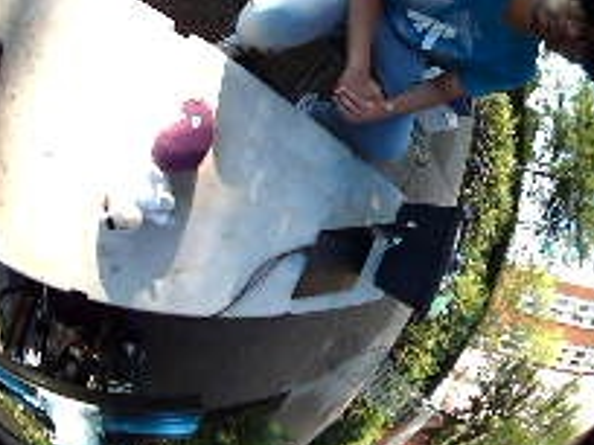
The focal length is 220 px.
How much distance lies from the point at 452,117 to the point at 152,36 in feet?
4.376

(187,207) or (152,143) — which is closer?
(152,143)

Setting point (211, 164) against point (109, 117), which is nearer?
point (109, 117)

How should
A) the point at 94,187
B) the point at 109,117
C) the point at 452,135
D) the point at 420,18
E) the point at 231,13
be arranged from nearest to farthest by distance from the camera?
the point at 109,117, the point at 94,187, the point at 420,18, the point at 231,13, the point at 452,135

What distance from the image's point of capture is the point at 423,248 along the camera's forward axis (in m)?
0.867

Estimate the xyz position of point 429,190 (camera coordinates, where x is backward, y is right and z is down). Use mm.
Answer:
(-2529, 1680, -318)

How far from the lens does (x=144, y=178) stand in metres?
0.297

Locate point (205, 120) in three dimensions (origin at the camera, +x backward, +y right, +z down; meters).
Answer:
(-0.313, -0.153, -0.160)

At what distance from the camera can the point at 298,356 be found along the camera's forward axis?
1.851 meters

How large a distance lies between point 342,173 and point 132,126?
1.895 feet

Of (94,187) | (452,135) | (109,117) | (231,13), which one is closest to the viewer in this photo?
(109,117)

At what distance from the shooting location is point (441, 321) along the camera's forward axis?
3.539 meters

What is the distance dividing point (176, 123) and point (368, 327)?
114.41 inches

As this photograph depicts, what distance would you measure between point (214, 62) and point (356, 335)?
9.219 ft

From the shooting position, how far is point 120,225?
286mm

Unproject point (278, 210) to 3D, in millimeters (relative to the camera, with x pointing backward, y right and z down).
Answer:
(-565, -48, -28)

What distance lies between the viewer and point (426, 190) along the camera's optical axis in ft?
8.066

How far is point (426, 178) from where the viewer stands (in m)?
2.377

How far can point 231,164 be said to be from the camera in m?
0.444

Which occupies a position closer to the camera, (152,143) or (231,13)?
(152,143)

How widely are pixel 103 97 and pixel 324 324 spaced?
205.3 centimetres

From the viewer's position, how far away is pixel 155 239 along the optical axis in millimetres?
403

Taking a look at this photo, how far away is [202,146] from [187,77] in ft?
0.510
